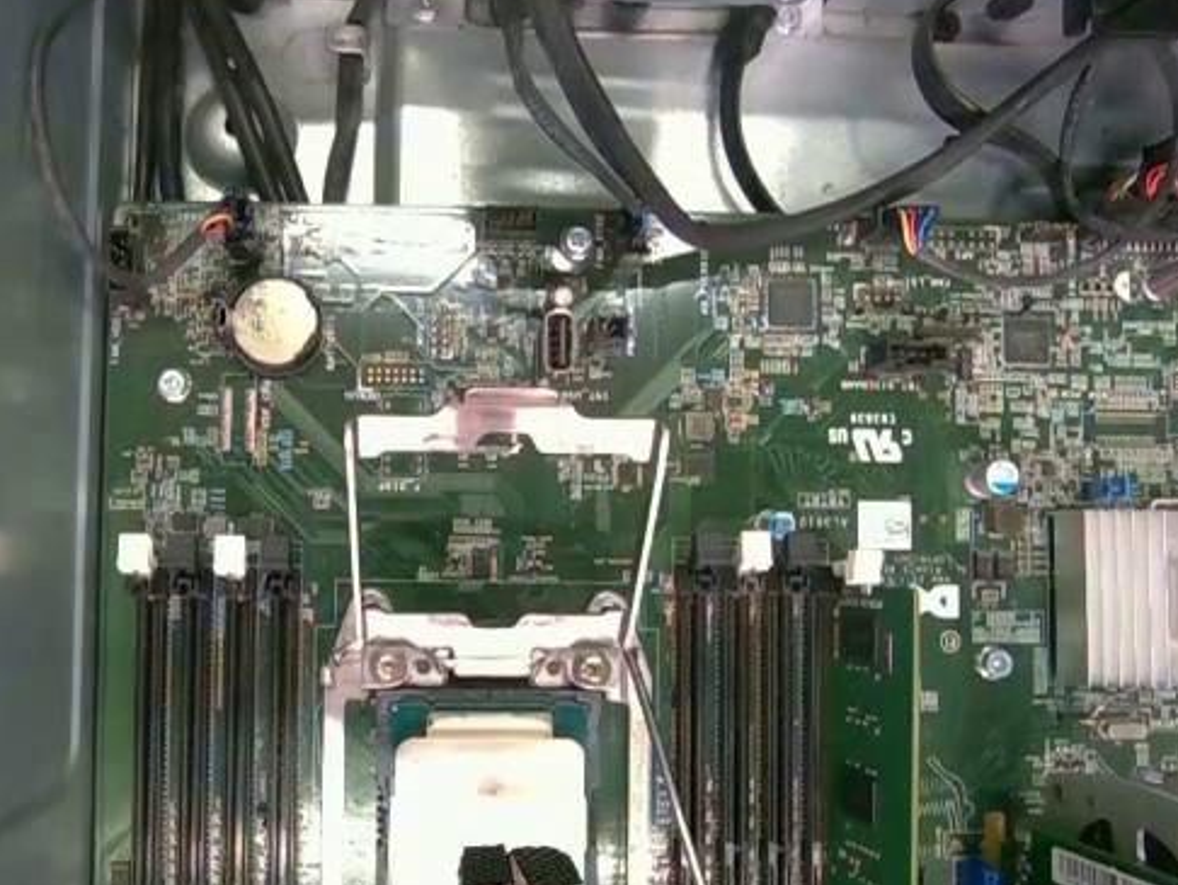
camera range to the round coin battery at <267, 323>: 9 inches
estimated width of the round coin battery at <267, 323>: 1 inch
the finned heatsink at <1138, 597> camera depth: 9 inches
